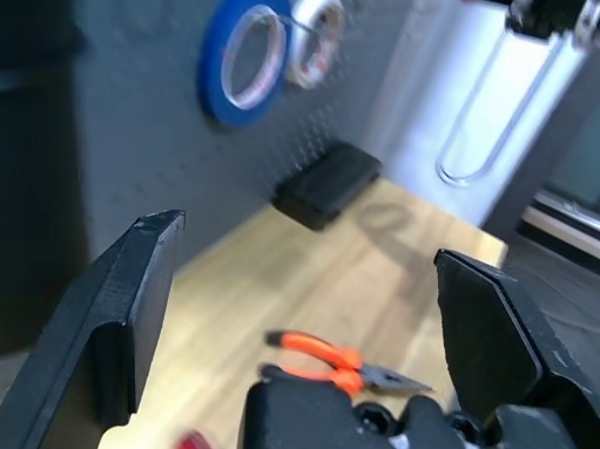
* **viewer distance to the spot at x=383, y=4:** 62.8 cm.
* **viewer distance to the spot at x=285, y=231:** 58.6 cm.
* **viewer distance to the spot at x=578, y=20:** 37.1 cm.
* **viewer distance to the spot at x=96, y=421:** 7.8 cm.
